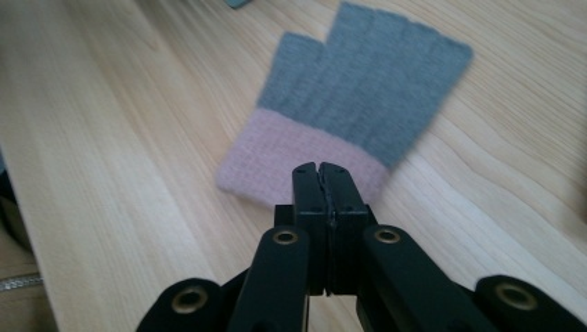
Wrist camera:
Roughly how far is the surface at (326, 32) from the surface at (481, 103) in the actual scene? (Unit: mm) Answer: 111
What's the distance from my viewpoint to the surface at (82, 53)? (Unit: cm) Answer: 23.1
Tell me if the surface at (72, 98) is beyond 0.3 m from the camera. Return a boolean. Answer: false
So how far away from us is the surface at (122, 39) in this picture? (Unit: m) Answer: 0.232
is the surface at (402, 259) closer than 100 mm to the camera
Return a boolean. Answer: true
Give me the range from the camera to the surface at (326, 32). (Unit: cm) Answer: 21.2
